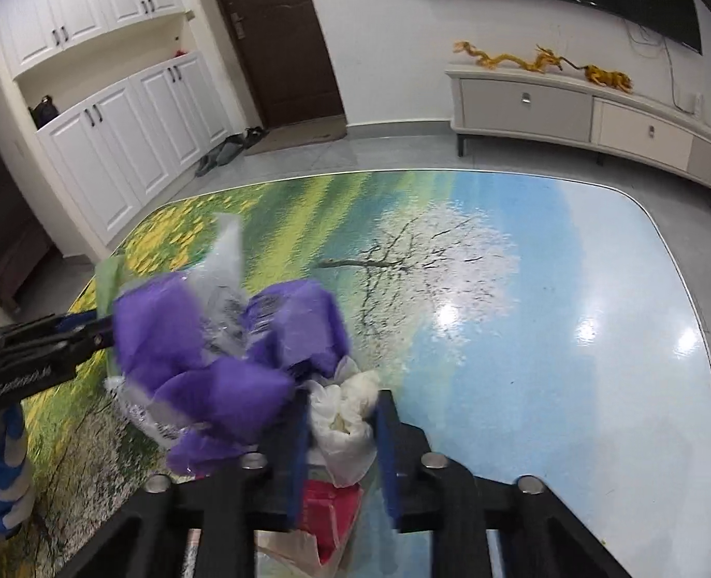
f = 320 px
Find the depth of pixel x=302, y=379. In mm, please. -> 110mm
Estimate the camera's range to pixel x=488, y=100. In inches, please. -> 42.3in
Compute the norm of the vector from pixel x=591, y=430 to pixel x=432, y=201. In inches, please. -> 7.2in
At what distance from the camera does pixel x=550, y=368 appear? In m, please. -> 0.121m
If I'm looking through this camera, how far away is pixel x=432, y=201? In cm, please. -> 22.7cm
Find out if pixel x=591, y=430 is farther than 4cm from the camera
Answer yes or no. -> Yes
